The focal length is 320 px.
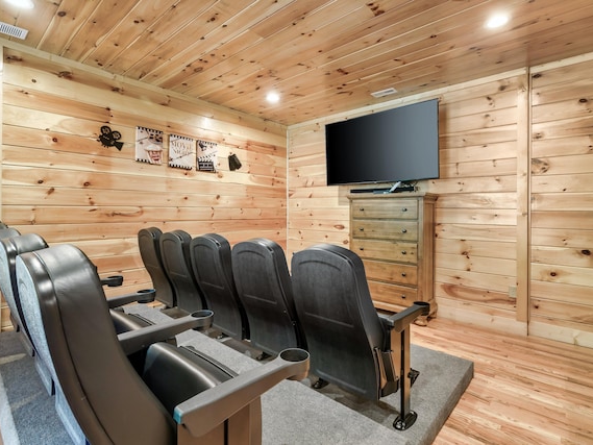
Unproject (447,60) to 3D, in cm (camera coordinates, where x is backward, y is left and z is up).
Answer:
(-296, -139, 148)

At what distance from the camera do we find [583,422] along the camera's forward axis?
1788 mm

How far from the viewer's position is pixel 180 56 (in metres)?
2.94

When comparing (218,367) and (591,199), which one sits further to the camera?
(591,199)

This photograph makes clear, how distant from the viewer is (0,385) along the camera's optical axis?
5.80 feet

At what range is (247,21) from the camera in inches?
94.1

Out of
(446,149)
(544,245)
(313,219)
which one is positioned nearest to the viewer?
(544,245)

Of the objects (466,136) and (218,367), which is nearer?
(218,367)

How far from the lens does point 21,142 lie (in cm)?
276

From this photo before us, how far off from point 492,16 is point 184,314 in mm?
3411

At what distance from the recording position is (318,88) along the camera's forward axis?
365cm

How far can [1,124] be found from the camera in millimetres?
2663

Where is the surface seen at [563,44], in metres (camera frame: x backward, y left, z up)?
(-2.63, -2.18, 1.45)

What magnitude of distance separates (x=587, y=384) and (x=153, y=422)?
2.82 meters

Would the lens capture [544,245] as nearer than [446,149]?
Yes

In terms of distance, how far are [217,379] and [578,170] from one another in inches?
136

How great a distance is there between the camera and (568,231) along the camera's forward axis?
9.38 ft

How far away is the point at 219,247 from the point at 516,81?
10.5ft

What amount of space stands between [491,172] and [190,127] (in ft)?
11.1

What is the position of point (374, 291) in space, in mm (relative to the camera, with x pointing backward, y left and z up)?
(-3576, -867, -762)

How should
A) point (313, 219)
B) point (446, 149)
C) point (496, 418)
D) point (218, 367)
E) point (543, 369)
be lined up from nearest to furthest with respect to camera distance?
point (218, 367) → point (496, 418) → point (543, 369) → point (446, 149) → point (313, 219)

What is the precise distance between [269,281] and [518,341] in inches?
101

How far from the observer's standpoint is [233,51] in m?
2.83
